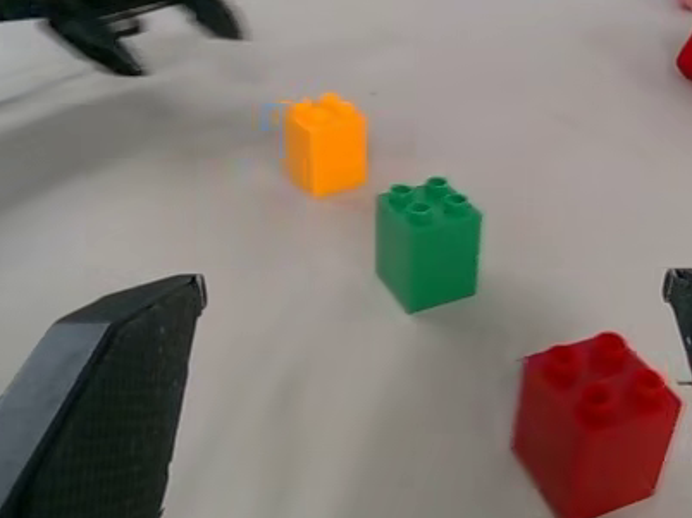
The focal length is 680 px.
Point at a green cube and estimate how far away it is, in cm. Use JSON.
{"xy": [426, 224], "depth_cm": 25.2}
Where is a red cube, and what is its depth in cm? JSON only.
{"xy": [598, 413], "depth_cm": 16.8}
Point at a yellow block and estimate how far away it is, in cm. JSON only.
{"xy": [326, 129], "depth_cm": 33.0}
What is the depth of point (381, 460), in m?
0.20
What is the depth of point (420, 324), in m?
0.26
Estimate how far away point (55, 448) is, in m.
0.06
